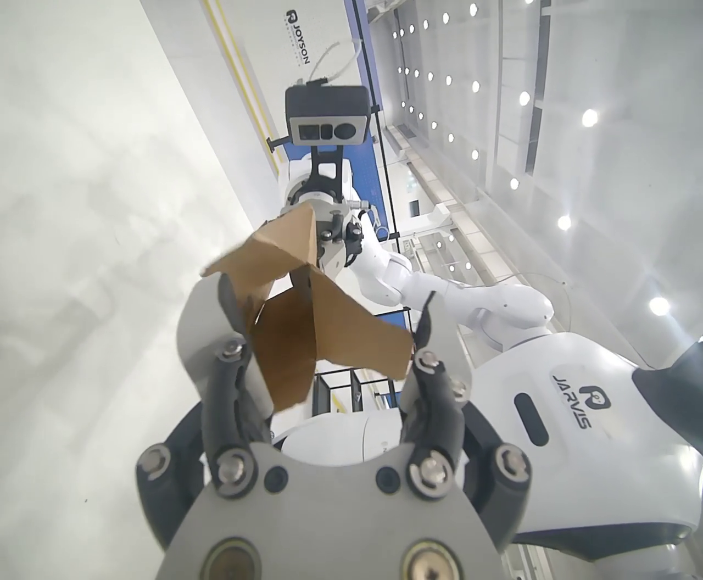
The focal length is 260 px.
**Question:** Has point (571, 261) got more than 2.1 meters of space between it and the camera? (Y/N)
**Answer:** Y

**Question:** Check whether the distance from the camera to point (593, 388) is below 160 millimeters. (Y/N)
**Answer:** N

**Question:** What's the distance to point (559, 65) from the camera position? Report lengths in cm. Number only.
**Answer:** 298.2

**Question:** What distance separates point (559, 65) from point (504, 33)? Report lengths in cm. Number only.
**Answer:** 117.2

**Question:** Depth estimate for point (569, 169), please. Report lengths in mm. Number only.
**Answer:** 3396

